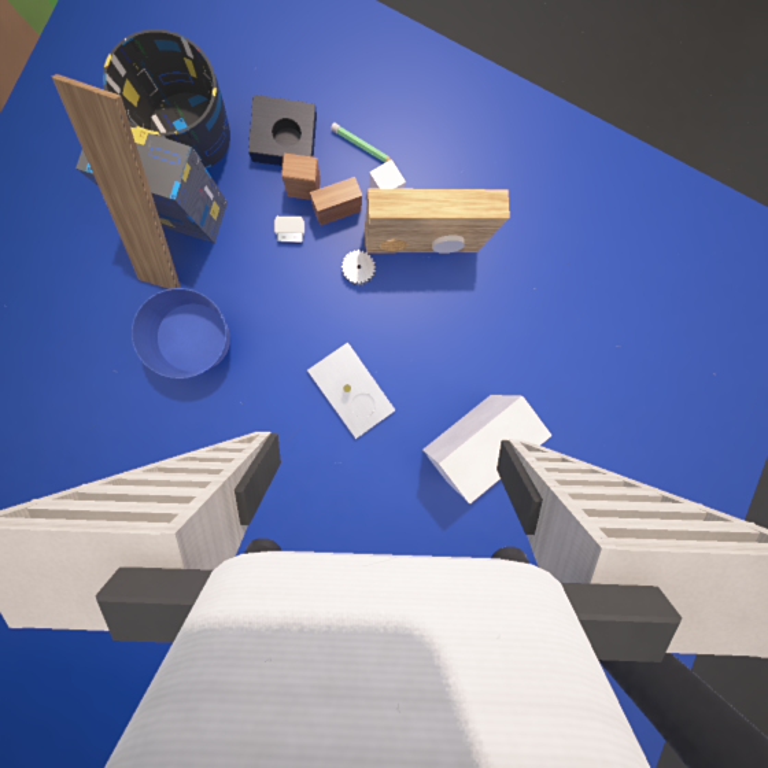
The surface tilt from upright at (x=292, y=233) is 81°.
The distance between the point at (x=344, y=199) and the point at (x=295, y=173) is 6.4 centimetres.
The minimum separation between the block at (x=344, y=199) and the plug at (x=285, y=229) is 1.9 centimetres.
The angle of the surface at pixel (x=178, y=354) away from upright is 90°.
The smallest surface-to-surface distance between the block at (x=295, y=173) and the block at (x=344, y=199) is 0.7 centimetres.
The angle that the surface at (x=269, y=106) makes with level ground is 0°.
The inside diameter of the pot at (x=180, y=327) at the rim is 10.2 centimetres.
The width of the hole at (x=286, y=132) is 3.7 centimetres.
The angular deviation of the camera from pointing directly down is 6°.
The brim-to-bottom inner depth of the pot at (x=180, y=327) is 3.6 centimetres.
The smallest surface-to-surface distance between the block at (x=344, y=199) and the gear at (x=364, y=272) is 5.1 centimetres.
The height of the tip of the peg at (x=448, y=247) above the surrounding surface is 0.6 centimetres.
